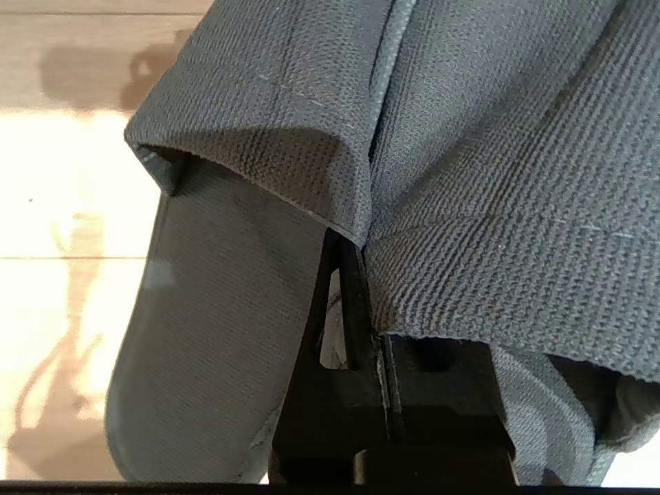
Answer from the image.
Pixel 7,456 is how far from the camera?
42.4 centimeters
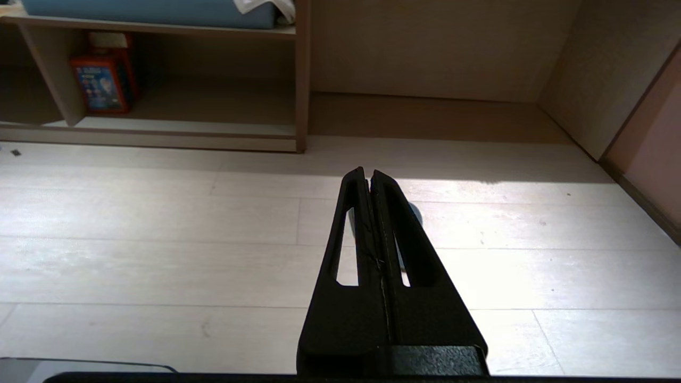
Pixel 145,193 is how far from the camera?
106.5 centimeters
